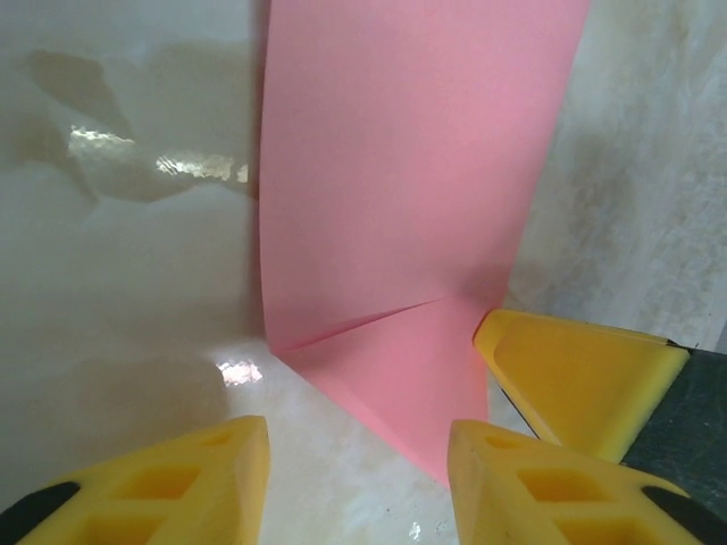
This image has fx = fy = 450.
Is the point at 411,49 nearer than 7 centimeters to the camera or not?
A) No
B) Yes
A

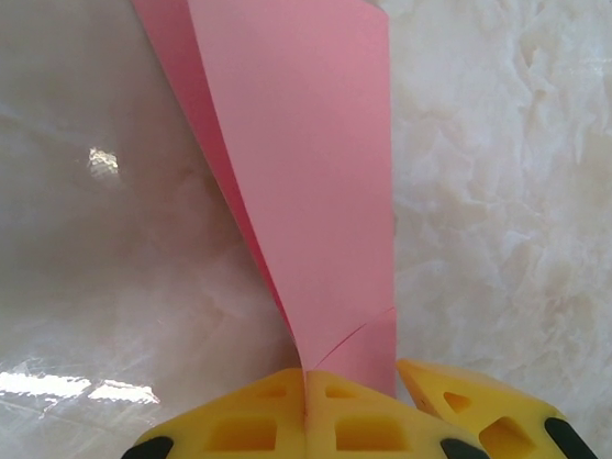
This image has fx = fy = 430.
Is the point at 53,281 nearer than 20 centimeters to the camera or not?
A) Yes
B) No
A

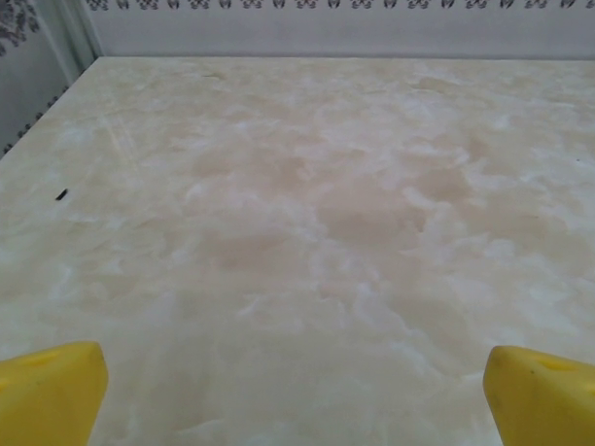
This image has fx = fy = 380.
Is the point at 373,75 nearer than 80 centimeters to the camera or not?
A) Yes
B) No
A

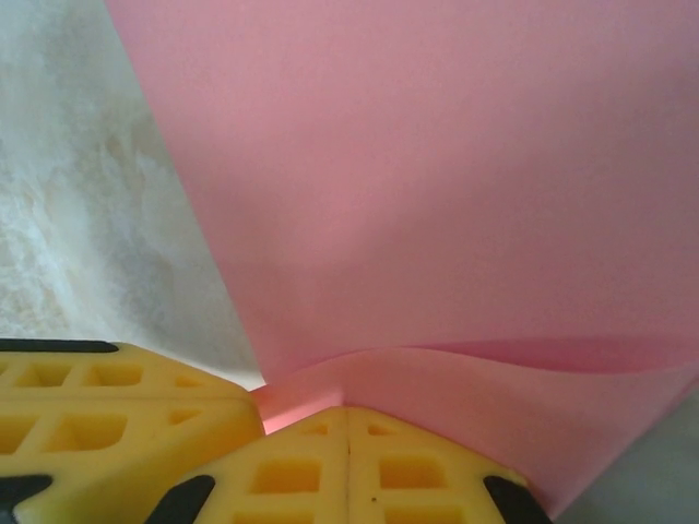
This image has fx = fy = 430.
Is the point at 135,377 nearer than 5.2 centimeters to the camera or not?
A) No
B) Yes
A

